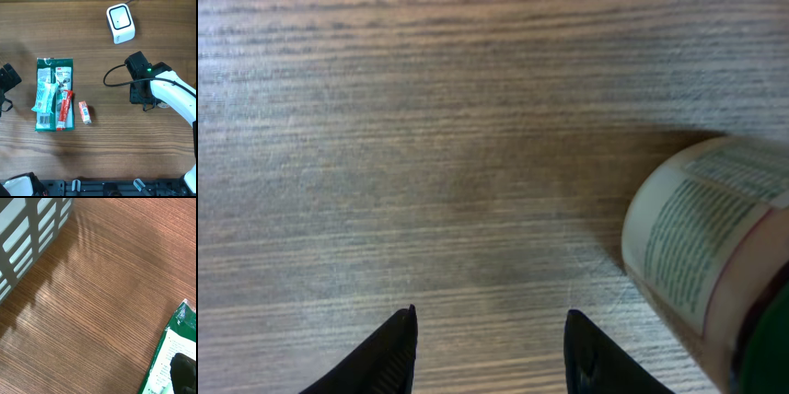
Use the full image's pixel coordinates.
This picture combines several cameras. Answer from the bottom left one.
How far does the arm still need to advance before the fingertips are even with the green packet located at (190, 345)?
4.3 inches
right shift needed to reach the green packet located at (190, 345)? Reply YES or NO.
YES
